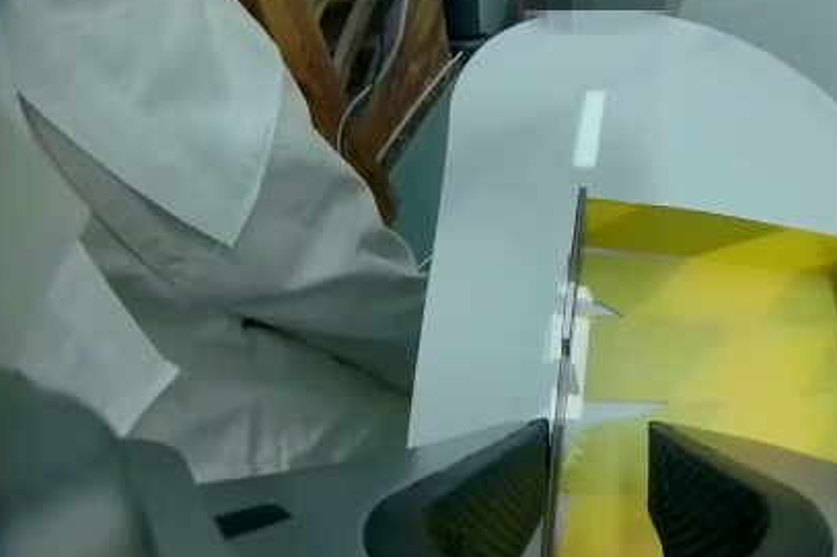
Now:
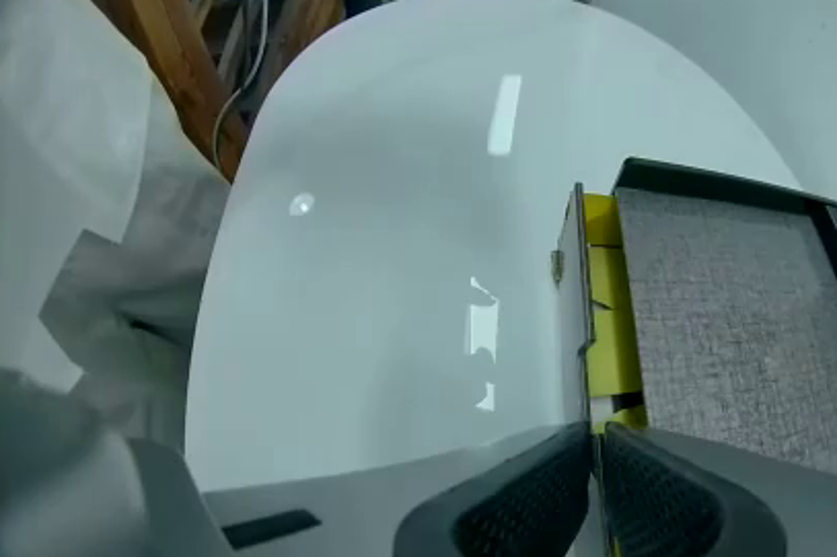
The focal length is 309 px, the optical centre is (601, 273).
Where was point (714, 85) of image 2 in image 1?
out of view
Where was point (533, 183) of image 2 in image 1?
[757, 211]
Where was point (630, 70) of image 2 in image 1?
[788, 103]
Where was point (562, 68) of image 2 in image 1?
[738, 98]
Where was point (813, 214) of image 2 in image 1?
out of view
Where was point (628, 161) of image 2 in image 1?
out of view
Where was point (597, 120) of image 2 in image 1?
[783, 153]
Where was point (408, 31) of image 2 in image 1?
[583, 45]
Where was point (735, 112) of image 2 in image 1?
out of view
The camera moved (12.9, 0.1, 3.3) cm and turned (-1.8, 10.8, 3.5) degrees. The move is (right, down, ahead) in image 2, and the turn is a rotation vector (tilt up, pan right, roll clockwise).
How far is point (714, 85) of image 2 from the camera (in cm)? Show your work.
Match in image 1: out of view, so can't triangulate
Depth by eye ≈ 39.6 cm
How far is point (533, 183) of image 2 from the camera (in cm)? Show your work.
Match in image 1: (757, 211)
Lens distortion: too large to triangulate
Depth by eye ≈ 22.4 cm
